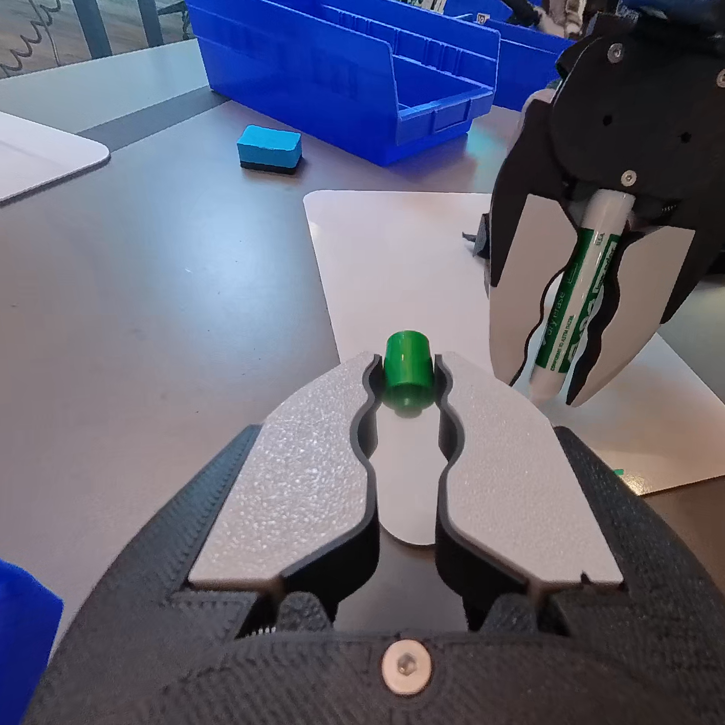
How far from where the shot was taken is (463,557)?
0.07 m

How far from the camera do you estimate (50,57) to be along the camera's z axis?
2879 millimetres

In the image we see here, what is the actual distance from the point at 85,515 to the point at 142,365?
8.2cm

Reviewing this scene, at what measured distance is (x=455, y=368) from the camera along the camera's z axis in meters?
0.11

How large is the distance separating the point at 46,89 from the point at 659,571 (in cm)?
64.9

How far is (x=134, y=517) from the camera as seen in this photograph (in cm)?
17.5

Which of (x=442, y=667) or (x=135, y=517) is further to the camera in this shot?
(x=135, y=517)

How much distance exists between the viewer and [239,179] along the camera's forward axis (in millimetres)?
390

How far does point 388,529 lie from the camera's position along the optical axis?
0.17 meters

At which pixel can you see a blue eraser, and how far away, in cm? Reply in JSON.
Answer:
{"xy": [269, 148], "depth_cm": 39.2}

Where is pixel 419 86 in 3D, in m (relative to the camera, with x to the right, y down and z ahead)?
(0.080, -0.355, 0.549)

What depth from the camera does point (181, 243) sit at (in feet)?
1.02

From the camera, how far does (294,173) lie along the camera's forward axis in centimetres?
40.7

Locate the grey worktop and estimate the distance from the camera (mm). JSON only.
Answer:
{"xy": [104, 319], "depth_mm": 254}

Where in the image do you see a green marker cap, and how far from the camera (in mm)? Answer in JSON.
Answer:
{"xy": [407, 370], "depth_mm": 130}

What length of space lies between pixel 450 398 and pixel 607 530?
4.6 centimetres

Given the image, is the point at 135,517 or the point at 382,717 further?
the point at 135,517

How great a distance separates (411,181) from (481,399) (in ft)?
1.22

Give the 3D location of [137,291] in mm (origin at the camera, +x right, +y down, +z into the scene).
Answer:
(-134, -42, 273)

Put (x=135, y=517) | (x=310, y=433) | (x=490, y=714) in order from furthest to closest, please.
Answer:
(x=135, y=517), (x=310, y=433), (x=490, y=714)
